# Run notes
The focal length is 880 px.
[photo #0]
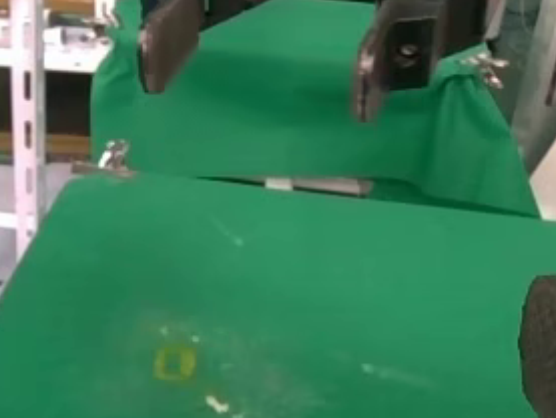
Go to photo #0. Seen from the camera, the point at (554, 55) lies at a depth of 1.89 m.
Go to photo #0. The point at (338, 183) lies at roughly 1.39 m from the camera.
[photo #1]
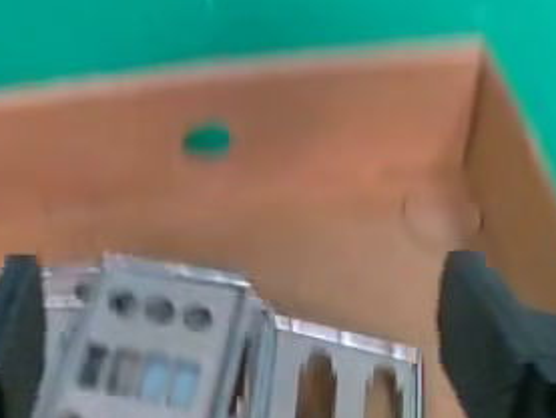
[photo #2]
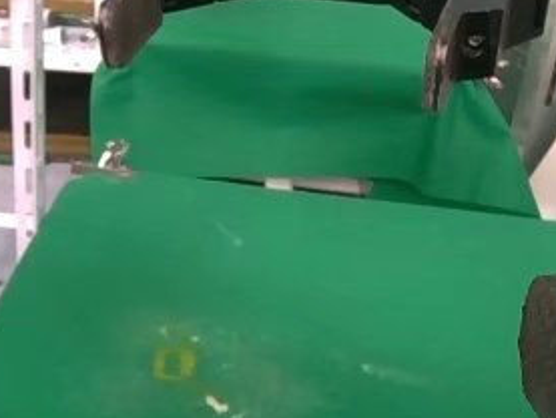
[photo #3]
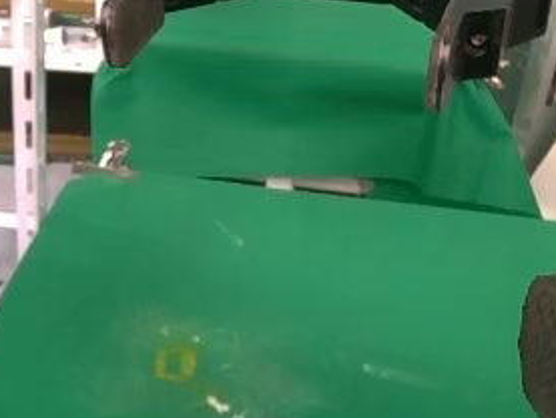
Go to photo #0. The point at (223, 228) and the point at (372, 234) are 0.14 m apart.
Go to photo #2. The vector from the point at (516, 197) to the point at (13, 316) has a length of 0.84 m.
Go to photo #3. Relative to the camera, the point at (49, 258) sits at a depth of 0.76 m.
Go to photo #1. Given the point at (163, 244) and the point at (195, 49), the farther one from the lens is the point at (195, 49).
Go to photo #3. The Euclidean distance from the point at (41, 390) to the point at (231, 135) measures 0.76 m.
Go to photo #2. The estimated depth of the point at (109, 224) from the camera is 0.82 m.
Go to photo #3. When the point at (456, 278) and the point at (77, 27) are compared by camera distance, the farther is the point at (77, 27).
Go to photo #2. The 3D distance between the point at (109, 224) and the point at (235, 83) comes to 0.52 m.
